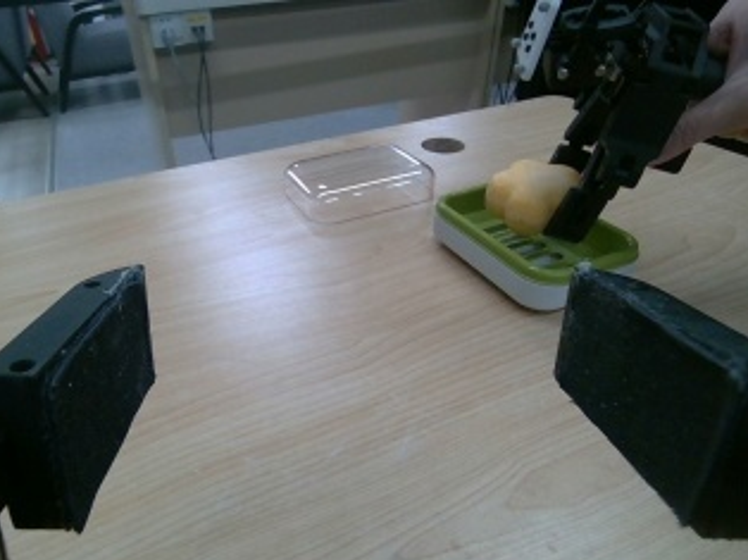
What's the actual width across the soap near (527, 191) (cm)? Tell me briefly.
4.5 cm
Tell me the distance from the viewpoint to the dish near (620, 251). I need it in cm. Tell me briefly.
34.4 cm.
